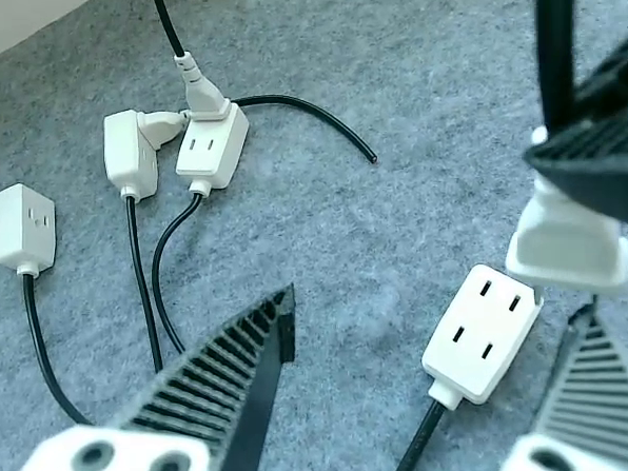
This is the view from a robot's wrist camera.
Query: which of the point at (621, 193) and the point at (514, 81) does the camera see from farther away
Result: the point at (514, 81)
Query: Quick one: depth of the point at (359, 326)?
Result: 0.219m
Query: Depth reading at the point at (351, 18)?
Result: 0.303m
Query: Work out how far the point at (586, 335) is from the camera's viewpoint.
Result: 0.098m
